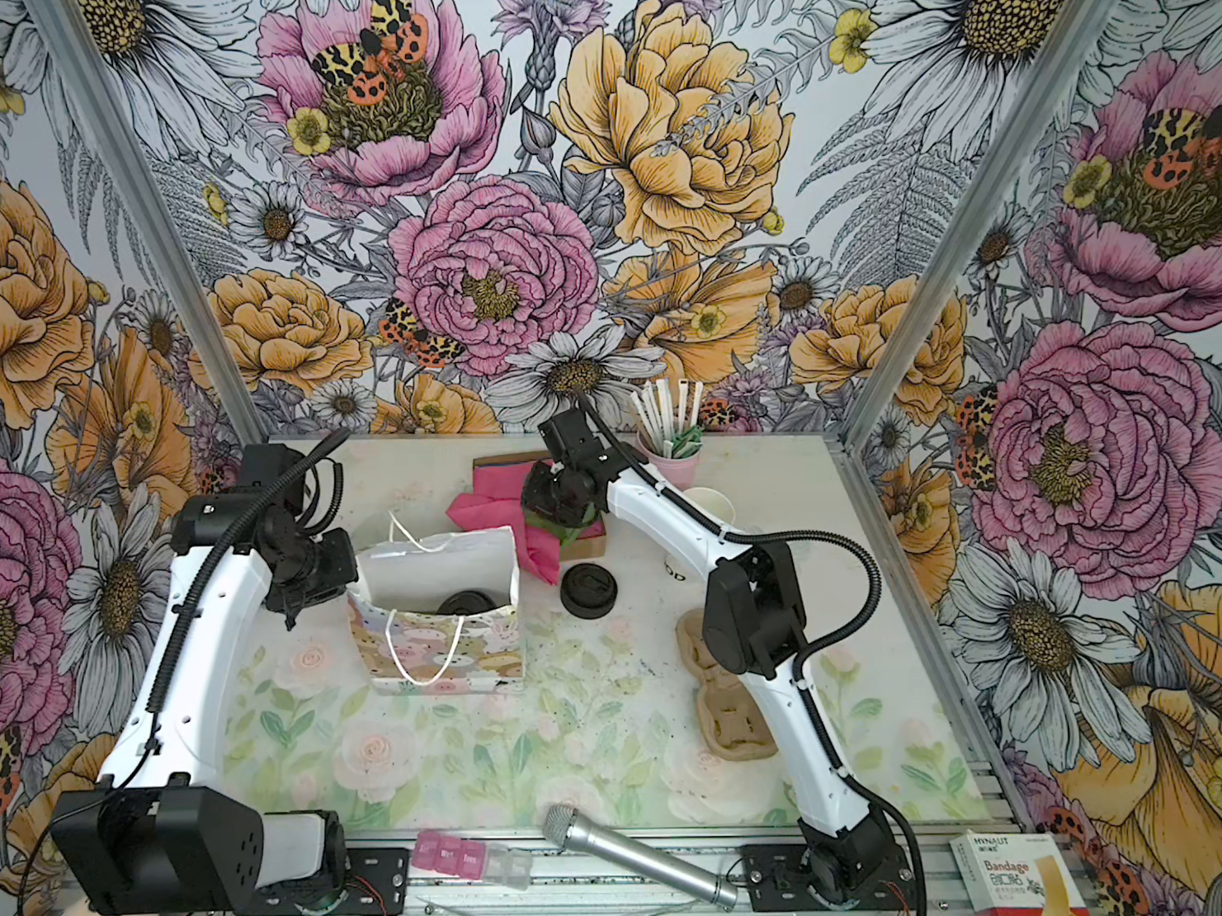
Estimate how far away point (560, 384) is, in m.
1.183
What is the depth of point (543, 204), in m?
0.929
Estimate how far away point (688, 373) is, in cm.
116.3
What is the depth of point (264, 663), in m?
0.933
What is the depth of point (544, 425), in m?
0.842
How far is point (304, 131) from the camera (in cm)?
84.7
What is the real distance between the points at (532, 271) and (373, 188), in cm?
26.6
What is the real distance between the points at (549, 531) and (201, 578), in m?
0.584
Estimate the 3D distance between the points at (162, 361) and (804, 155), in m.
0.988
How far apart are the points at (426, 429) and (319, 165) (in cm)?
51.1
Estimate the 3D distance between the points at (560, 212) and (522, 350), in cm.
25.1
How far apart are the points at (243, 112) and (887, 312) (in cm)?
103.6
